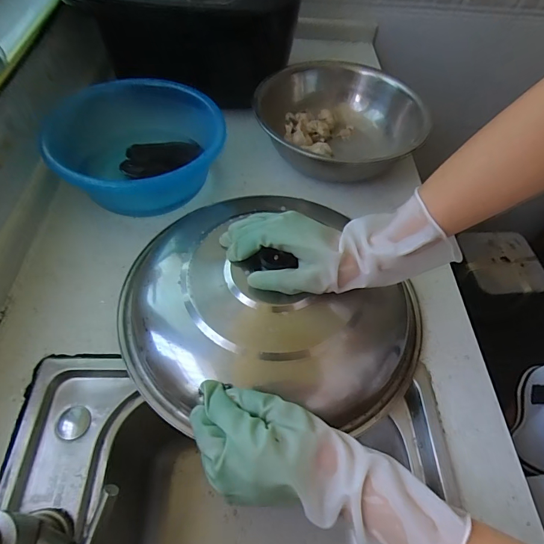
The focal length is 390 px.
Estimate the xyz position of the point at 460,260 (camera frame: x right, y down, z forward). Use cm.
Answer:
(19.8, -1.2, 40.6)

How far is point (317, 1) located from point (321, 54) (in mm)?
116

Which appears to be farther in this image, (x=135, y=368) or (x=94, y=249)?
(x=94, y=249)

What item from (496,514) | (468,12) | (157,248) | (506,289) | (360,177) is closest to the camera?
(496,514)

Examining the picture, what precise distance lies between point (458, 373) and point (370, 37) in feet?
2.623

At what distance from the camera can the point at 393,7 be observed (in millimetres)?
844

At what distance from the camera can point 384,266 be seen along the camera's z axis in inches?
15.50

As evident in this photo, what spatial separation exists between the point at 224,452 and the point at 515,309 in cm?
134.6

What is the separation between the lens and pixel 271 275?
0.402m

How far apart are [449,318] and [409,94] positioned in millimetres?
366

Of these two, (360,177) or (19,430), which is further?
(360,177)

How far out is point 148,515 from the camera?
0.480 m

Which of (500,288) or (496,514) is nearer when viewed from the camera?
(496,514)

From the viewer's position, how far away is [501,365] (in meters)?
1.269

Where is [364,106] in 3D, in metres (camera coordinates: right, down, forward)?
(0.158, -0.284, 0.660)

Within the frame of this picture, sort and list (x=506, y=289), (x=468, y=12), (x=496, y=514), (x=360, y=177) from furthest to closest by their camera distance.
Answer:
1. (x=506, y=289)
2. (x=468, y=12)
3. (x=360, y=177)
4. (x=496, y=514)

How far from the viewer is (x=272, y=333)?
392 millimetres

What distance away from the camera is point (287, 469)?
0.299 metres

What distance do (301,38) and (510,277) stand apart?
3.071ft

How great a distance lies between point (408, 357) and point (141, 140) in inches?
20.82

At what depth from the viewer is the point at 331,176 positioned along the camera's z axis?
596 millimetres

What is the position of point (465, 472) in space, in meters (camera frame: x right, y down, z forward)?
(0.192, 0.199, 0.384)

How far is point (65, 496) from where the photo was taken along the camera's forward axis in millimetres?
357
